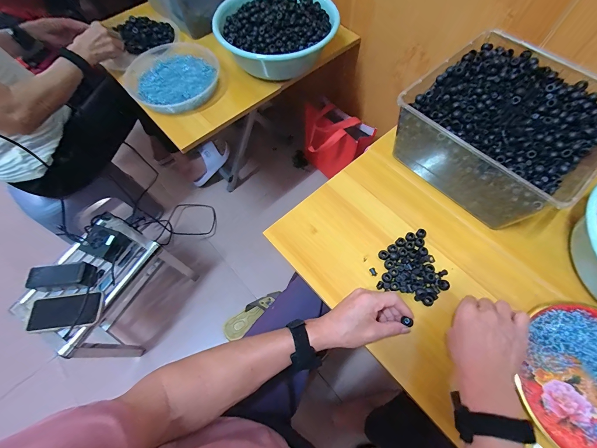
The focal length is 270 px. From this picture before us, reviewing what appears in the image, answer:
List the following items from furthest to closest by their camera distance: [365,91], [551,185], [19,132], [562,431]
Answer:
[365,91] > [19,132] > [551,185] > [562,431]

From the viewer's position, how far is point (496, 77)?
50.6 centimetres

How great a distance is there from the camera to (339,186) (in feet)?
1.80

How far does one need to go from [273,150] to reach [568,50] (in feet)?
2.87

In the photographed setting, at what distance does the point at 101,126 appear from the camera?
2.457 feet

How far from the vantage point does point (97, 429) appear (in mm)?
257

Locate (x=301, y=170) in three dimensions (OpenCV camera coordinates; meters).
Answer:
(0.014, -0.222, 1.140)

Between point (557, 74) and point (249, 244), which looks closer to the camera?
point (557, 74)

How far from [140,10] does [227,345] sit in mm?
932

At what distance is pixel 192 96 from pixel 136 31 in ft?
0.97

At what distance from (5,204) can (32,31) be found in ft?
2.89

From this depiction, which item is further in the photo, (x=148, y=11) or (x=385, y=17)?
(x=148, y=11)

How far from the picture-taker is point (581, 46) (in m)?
0.46

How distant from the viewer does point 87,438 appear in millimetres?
246

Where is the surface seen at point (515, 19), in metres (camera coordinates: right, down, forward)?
(0.394, -0.371, 0.499)

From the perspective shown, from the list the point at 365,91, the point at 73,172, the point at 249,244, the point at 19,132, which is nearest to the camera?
the point at 19,132

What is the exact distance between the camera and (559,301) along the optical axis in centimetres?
43.8

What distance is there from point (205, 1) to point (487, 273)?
885 mm

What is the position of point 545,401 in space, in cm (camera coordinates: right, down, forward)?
(35.1, 25.2, 39.1)

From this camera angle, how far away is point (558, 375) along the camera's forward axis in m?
0.41

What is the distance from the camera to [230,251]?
1.03 metres

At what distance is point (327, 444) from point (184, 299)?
0.62 meters

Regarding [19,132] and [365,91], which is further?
[365,91]
